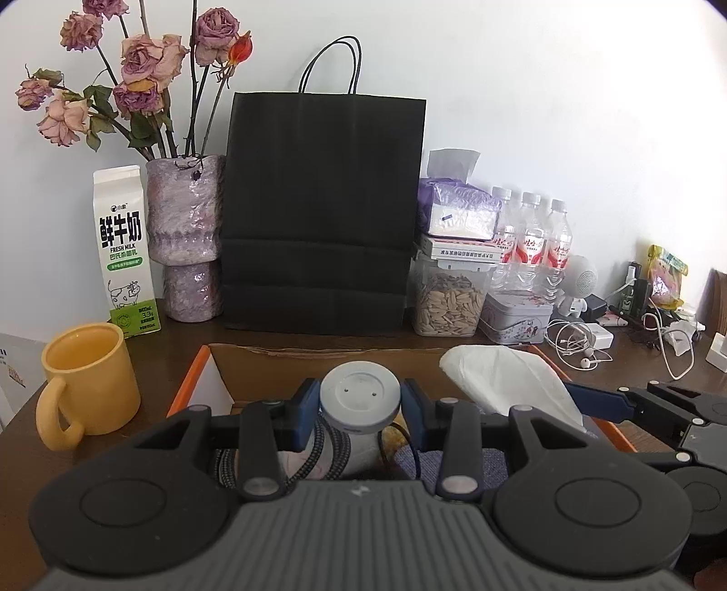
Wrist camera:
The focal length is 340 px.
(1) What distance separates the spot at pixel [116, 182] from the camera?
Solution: 0.338m.
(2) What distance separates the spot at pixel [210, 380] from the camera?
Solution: 0.267m.
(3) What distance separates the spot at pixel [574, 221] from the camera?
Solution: 0.562m.
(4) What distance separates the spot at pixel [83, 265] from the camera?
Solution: 0.513m.
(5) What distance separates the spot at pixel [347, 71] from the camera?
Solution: 0.437m.
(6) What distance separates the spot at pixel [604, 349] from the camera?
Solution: 0.482m.
